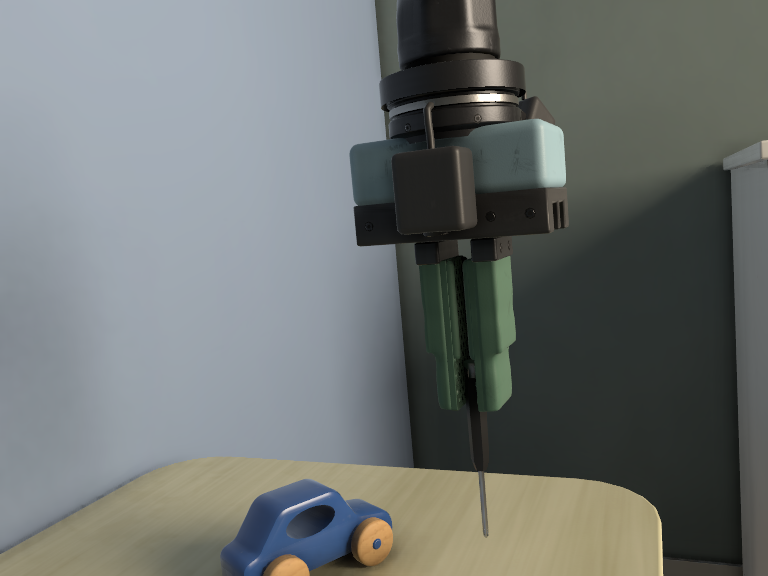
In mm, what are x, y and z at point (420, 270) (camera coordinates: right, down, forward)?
(18, -9, 331)

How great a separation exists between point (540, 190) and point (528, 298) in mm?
1128

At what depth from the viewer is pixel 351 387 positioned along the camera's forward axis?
1246mm

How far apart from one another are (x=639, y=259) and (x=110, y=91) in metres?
0.99

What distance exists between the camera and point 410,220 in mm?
296

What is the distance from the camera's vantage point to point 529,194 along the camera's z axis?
0.29 m

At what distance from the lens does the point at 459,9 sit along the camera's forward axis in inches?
11.79

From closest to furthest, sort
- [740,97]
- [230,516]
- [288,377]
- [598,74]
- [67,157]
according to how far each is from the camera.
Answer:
[230,516], [67,157], [288,377], [740,97], [598,74]

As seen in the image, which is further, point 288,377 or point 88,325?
point 288,377

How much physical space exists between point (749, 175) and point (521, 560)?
0.76 meters

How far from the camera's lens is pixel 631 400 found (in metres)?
1.34

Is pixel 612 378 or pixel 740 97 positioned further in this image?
pixel 612 378

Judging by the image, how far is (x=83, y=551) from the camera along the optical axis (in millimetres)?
550

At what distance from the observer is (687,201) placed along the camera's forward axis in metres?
1.26

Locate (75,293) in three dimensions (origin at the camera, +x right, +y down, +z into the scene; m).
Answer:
(-0.303, 0.005, 0.662)

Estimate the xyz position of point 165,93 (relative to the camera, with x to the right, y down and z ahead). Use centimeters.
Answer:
(-25.8, -23.0, 79.8)

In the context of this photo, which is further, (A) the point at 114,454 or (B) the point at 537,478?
(A) the point at 114,454

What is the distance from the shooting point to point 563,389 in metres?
1.39

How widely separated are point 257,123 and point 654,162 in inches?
29.63

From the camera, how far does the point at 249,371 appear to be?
93.8cm

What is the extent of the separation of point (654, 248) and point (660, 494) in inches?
19.40

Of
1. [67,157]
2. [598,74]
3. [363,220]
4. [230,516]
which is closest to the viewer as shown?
[363,220]

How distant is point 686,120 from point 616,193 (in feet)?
0.58
